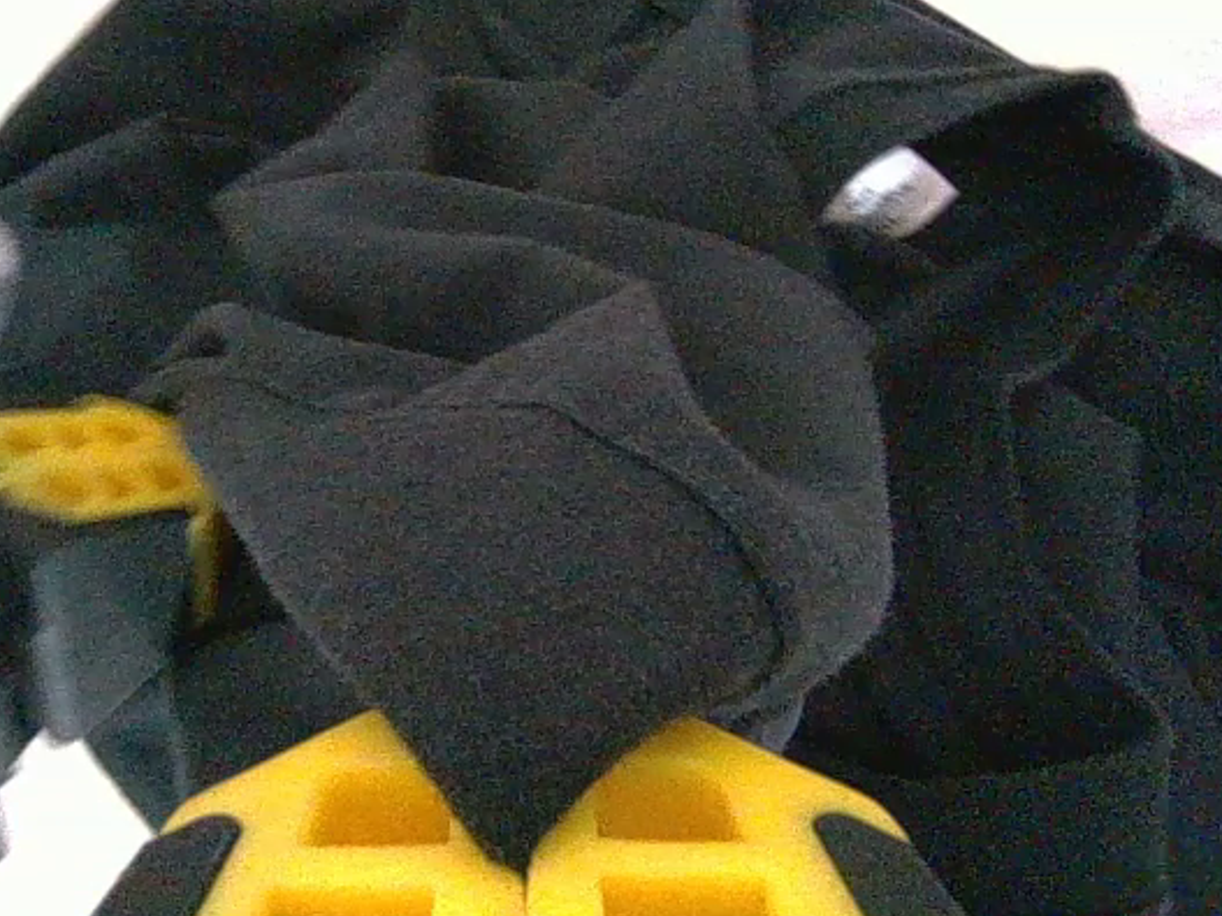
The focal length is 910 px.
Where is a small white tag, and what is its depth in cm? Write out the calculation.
Pixel: (898, 195)
Opposite edges: (864, 229), (929, 163)
Apparent size = √((929 - 864)² + (229 - 163)²) = 93 px
Actual size ≈ 1.9 cm
Distance = focal length × actual size / apparent size = 910 × 1.9 / 93 = 18.6 cm
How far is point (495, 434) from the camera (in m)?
0.09
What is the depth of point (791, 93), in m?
0.18
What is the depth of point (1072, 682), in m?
0.16
